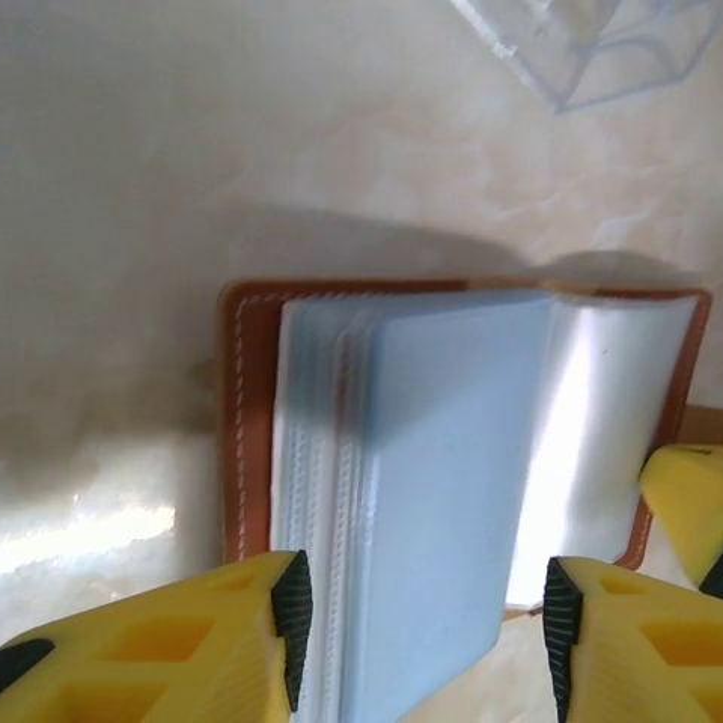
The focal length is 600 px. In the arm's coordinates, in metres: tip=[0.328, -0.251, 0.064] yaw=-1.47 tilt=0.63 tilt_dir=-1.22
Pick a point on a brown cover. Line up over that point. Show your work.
Brown cover: pixel (250, 305)
Spot straight below the gripper: (366, 526)
Offset right in the image ≈ -0.010 m
Offset up in the image ≈ 0.039 m
Image right, in the arm's axes = (cos(yaw), sin(yaw)) = (cos(-1.47), sin(-1.47)) = (0.101, -0.995)
Image up, in the arm's axes = (-sin(yaw), cos(yaw)) = (0.995, 0.101)
Move = offset right × image right + offset up × image up = -0.010 × (0.101, -0.995) + 0.039 × (0.995, 0.101) = (0.038, 0.014) m
Target = tip + move = (0.328, -0.251) + (0.038, 0.014) = (0.366, -0.237) m
Distance to move = √(0.038² + 0.014²) = 0.040 m
Already lined up (within 0.02 m)? 0.040 ≥ 0.02, so no
